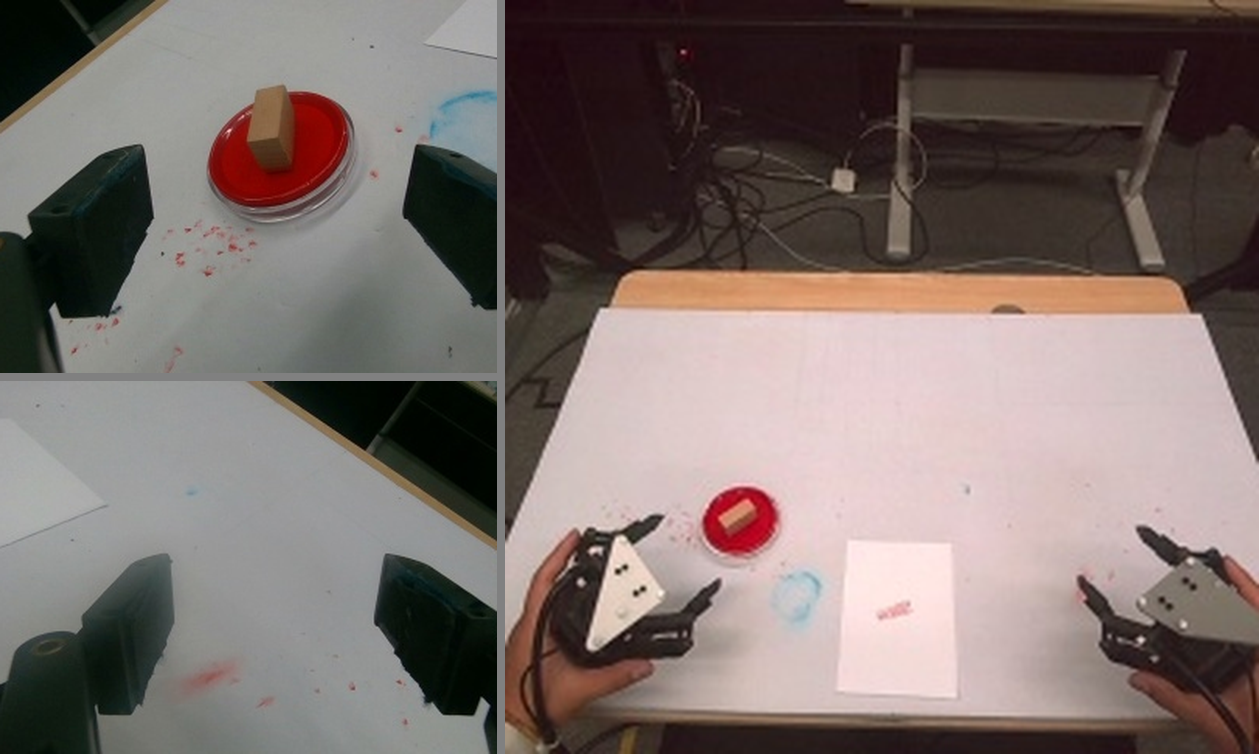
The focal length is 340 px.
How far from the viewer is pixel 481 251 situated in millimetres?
73

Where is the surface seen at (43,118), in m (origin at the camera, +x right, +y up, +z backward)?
(-0.211, 0.070, -0.353)

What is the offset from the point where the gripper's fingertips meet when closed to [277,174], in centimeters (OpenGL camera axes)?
(0.5, 0.1, -5.6)

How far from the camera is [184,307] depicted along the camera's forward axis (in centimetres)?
15.8

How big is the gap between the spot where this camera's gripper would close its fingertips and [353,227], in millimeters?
59

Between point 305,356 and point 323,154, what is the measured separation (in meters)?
0.09

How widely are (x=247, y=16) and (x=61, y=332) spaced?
0.923 ft

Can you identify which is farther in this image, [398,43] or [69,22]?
[69,22]

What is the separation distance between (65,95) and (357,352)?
375 mm

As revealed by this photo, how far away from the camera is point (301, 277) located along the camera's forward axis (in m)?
0.14

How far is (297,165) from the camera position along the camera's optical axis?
0.16m

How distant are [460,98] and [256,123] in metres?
0.10

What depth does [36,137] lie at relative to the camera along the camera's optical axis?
1.092 ft

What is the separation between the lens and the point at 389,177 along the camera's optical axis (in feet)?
0.51

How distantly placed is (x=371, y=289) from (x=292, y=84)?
0.473ft

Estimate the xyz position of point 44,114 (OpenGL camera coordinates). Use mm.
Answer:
(-213, 76, -359)

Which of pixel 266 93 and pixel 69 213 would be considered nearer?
pixel 69 213

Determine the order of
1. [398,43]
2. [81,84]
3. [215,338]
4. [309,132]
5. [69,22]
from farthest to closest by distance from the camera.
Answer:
1. [69,22]
2. [81,84]
3. [398,43]
4. [309,132]
5. [215,338]

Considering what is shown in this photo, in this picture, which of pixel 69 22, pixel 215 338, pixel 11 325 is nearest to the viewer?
pixel 11 325

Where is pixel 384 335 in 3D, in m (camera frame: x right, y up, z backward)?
(0.049, -0.053, -0.119)

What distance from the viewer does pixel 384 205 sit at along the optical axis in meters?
0.15

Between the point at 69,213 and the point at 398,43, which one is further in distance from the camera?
the point at 398,43

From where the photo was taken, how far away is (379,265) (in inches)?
5.25

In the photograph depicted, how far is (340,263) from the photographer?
5.52 inches

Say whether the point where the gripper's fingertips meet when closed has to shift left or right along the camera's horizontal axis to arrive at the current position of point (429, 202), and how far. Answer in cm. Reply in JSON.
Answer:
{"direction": "right", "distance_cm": 4.1}

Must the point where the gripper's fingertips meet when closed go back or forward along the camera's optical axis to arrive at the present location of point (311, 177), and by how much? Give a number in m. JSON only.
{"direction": "forward", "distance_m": 0.046}
